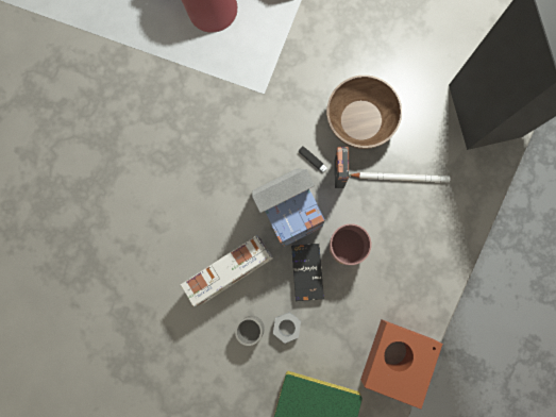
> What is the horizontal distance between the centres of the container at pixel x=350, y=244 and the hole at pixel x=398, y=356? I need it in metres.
0.14
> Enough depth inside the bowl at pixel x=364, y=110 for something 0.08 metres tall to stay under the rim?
no
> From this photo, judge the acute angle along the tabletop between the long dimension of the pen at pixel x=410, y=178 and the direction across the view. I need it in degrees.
3
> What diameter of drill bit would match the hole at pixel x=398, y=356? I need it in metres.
0.03
